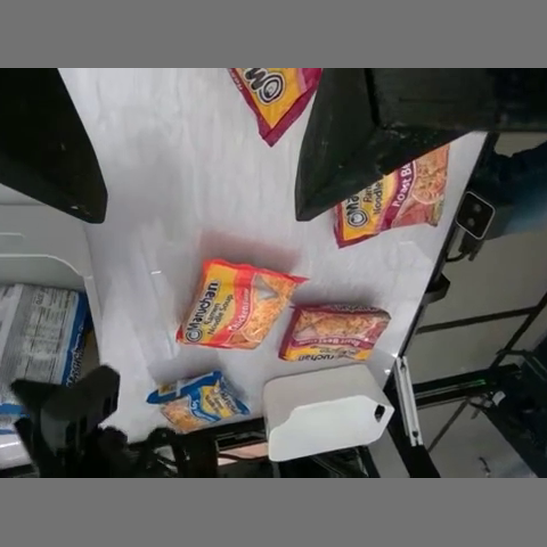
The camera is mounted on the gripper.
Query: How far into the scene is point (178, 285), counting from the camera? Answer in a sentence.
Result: Looking through the camera, point (178, 285) is about 418 millimetres away.
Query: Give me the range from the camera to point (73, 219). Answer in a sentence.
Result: The depth of point (73, 219) is 315 millimetres.
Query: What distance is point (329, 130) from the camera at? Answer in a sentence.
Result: The z-distance from the camera to point (329, 130) is 79 millimetres.
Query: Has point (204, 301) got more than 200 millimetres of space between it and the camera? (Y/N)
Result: Y
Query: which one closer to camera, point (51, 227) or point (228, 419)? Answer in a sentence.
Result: Comparing point (51, 227) with point (228, 419), the nearer to the camera is point (51, 227).
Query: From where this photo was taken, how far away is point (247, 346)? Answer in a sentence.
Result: Judging by eye, point (247, 346) is 472 millimetres from the camera.
